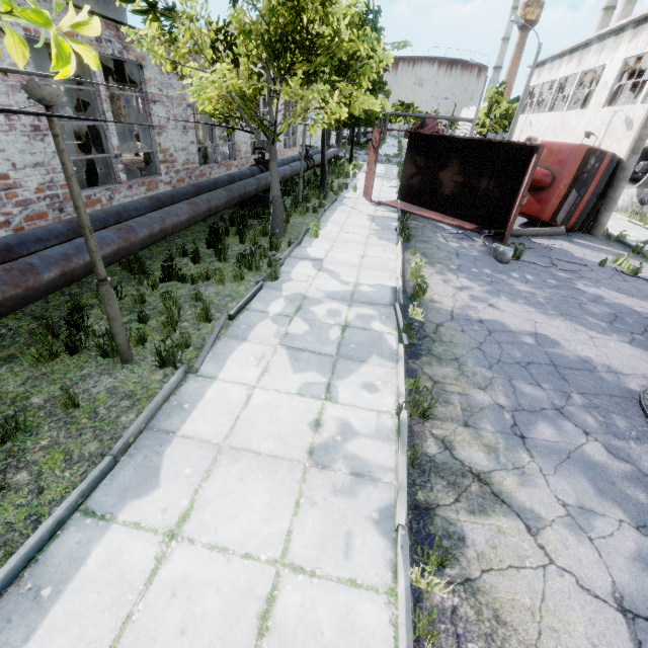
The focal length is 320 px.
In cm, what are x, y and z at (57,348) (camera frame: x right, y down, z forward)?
(-386, 36, 469)

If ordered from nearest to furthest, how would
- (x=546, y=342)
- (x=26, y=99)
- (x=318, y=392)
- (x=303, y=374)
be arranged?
(x=318, y=392)
(x=303, y=374)
(x=546, y=342)
(x=26, y=99)

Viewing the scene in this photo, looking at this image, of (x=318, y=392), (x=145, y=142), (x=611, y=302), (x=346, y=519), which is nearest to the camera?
(x=346, y=519)

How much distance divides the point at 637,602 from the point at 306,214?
12755 mm

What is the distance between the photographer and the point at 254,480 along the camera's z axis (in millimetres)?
3420

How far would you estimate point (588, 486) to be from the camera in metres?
3.67

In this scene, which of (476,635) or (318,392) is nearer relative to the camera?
(476,635)

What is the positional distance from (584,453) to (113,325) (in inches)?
249

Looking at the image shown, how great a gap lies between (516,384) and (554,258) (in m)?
7.81

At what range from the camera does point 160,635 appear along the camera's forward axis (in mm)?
2357

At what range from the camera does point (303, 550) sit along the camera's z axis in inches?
114

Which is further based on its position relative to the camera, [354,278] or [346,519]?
[354,278]

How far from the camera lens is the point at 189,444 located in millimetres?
3717

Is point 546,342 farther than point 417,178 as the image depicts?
No

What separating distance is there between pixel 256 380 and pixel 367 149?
150 ft

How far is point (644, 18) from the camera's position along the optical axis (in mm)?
19359

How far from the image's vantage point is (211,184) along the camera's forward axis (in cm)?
1050

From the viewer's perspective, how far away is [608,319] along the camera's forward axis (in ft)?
23.7

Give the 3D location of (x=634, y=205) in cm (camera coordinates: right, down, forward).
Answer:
(1694, -649, 1769)

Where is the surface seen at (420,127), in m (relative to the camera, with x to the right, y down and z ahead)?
(19.86, -40.46, 66.56)

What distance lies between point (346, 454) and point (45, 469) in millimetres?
3174

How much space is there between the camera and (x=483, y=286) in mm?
8266

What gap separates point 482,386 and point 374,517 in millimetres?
2808
